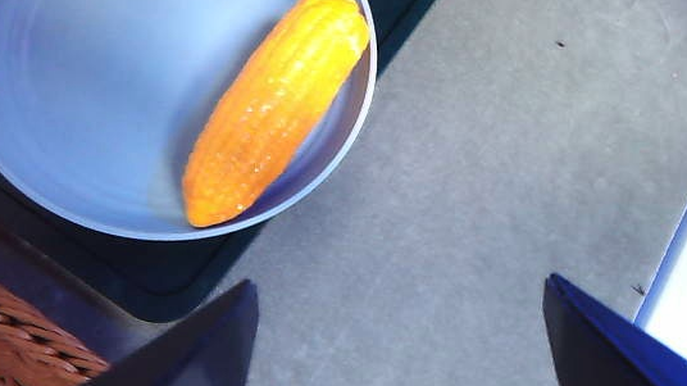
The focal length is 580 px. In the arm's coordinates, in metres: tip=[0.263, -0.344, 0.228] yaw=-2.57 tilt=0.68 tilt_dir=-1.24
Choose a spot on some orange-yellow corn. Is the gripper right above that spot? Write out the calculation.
Orange-yellow corn: at (276, 101)
Going straight down, the gripper lands at: (333, 317)
Error right in the image ≈ -0.035 m
Error up in the image ≈ 0.100 m
Image right, in the arm's axes = (cos(yaw), sin(yaw)) = (cos(-2.57), sin(-2.57)) = (-0.841, -0.541)
Image up, in the arm's axes = (-sin(yaw), cos(yaw)) = (0.541, -0.841)
Move = error right × image right + error up × image up = -0.035 × (-0.841, -0.541) + 0.100 × (0.541, -0.841) = (0.084, -0.065) m
Goal = tip + move = (0.263, -0.344) + (0.084, -0.065) = (0.347, -0.409) m
Length of the move = √(0.084² + (-0.065)²) = 0.106 m
Lined up (within 0.02 m)? 0.106 ≥ 0.02, so no
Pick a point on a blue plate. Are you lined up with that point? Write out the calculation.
Blue plate: at (100, 37)
Going straight down, the gripper lands at: (333, 317)
Error right in the image ≈ -0.131 m
Error up in the image ≈ 0.146 m
Image right, in the arm's axes = (cos(yaw), sin(yaw)) = (cos(-2.57), sin(-2.57)) = (-0.841, -0.541)
Image up, in the arm's axes = (-sin(yaw), cos(yaw)) = (0.541, -0.841)
Move = error right × image right + error up × image up = -0.131 × (-0.841, -0.541) + 0.146 × (0.541, -0.841) = (0.189, -0.052) m
Goal = tip + move = (0.263, -0.344) + (0.189, -0.052) = (0.452, -0.396) m
Length of the move = √(0.189² + (-0.052)²) = 0.196 m
Lined up (within 0.02 m)? 0.196 ≥ 0.02, so no
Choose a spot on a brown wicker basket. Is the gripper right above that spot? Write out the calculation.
Brown wicker basket: at (22, 352)
Going straight down, the gripper lands at: (333, 317)
Error right in the image ≈ -0.131 m
Error up in the image ≈ -0.015 m
Image right, in the arm's axes = (cos(yaw), sin(yaw)) = (cos(-2.57), sin(-2.57)) = (-0.841, -0.541)
Image up, in the arm's axes = (-sin(yaw), cos(yaw)) = (0.541, -0.841)
Move = error right × image right + error up × image up = -0.131 × (-0.841, -0.541) + (-0.015) × (0.541, -0.841) = (0.102, 0.083) m
Goal = tip + move = (0.263, -0.344) + (0.102, 0.083) = (0.365, -0.261) m
Length of the move = √(0.102² + 0.083²) = 0.132 m
Lined up (within 0.02 m)? 0.132 ≥ 0.02, so no
